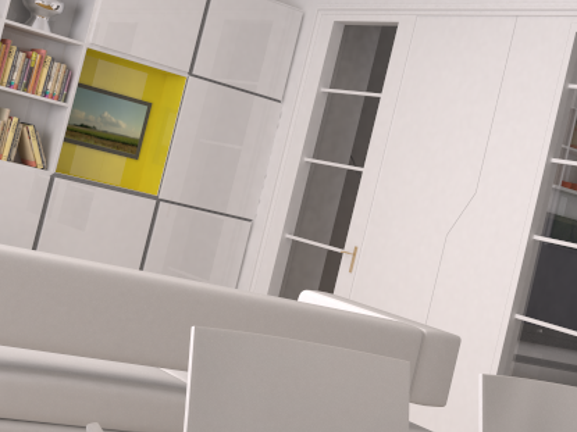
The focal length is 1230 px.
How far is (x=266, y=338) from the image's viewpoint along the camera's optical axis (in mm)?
2175

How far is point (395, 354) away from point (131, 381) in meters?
0.95

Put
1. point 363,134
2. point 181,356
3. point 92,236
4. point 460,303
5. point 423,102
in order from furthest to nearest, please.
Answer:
point 363,134 > point 92,236 > point 423,102 > point 460,303 > point 181,356

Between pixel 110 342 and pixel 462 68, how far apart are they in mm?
3799

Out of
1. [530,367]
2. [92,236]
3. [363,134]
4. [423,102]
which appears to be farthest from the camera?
[363,134]

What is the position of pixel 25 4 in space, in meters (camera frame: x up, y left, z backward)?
(1.28, 1.59, -7.45)

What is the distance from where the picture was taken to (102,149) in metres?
8.01

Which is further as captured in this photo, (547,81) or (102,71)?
(102,71)

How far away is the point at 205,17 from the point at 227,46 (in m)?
0.25

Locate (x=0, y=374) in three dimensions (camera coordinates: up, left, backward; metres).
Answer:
(-0.44, 0.80, -3.50)

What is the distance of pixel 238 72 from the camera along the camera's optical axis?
8.14 meters

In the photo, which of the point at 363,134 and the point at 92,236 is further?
the point at 363,134

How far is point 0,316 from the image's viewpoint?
3.45 meters

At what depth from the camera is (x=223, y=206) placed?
27.0 feet

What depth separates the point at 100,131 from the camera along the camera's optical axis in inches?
315

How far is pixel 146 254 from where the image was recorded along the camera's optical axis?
7991mm

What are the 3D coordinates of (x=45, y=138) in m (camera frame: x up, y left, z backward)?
(0.49, 1.52, -7.75)

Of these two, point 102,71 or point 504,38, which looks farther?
point 102,71

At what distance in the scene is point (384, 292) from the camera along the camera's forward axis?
280 inches

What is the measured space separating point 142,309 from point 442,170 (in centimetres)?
350

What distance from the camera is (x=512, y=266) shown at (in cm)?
631

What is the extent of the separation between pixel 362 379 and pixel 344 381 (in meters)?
0.04

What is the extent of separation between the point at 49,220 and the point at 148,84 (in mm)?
1179
